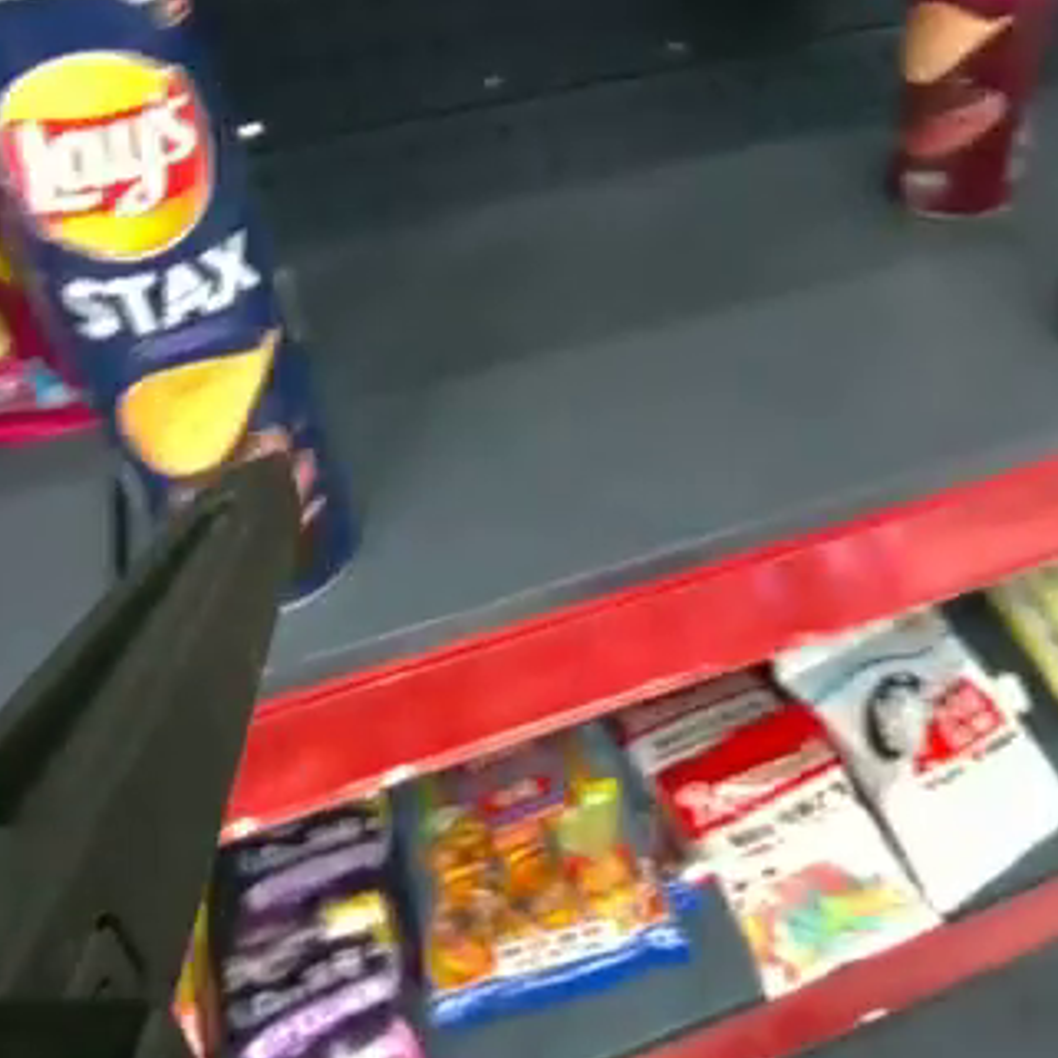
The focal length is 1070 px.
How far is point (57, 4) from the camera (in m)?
0.235
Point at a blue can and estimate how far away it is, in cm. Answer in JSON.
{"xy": [37, 18], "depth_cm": 23.4}
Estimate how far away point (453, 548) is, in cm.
37.3
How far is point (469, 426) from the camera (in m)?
0.429
